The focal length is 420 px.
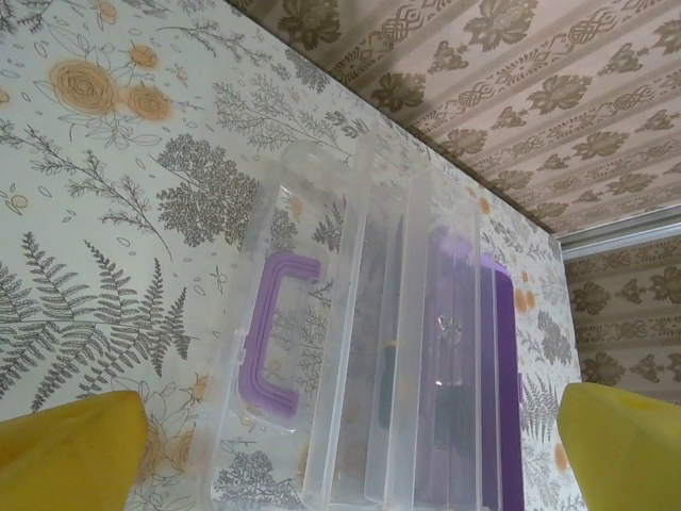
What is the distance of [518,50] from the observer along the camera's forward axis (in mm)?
451

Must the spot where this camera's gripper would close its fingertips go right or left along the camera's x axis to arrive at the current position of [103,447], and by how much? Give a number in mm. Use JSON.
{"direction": "left", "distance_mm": 49}

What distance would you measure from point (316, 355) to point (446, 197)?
0.563 feet

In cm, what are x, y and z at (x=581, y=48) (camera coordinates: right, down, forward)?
(25.8, -22.5, 44.5)

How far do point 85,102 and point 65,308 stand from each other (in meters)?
0.139

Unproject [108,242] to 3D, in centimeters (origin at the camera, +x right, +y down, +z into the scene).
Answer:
(-15.2, -0.9, 26.5)

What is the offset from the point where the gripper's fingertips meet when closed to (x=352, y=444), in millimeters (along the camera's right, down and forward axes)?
(6, 129, 265)

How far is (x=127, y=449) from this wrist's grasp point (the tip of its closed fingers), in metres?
0.049

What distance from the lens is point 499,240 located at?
655mm

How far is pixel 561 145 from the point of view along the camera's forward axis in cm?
59.9

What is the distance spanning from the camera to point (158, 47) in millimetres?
324

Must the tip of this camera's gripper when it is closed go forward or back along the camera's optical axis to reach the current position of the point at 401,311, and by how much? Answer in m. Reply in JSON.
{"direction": "forward", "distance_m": 0.179}

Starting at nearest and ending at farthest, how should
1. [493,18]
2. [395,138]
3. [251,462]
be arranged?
1. [251,462]
2. [493,18]
3. [395,138]

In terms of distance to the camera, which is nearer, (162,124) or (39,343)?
(39,343)

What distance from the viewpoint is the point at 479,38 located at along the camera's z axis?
44.0 centimetres

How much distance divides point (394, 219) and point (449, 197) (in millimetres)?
141

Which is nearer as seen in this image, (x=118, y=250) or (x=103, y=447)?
(x=103, y=447)

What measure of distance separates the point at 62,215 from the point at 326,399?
0.195 meters

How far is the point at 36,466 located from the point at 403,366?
21.0cm

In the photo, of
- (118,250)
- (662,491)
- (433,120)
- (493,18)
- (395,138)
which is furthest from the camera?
(433,120)

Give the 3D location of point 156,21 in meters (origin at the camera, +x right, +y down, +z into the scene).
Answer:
(-0.150, -0.188, 0.329)

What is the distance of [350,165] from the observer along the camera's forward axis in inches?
17.68

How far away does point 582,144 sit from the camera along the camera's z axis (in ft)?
1.951

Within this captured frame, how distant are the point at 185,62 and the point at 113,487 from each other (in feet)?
1.112

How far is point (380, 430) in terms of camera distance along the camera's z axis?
1.243ft

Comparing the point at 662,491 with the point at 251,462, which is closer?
the point at 662,491

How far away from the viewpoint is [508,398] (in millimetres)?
417
